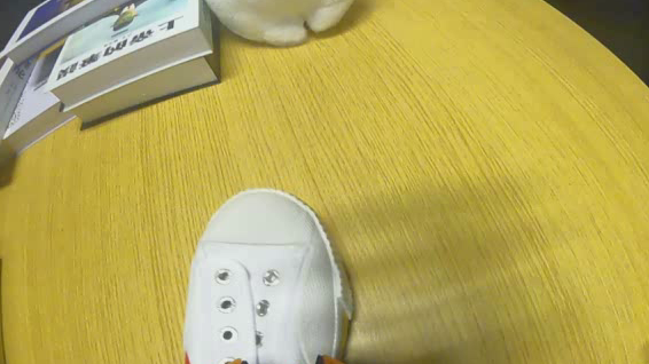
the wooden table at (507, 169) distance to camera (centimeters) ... 25
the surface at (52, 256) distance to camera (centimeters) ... 27
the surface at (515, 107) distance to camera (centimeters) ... 27
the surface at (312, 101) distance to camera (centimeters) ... 31
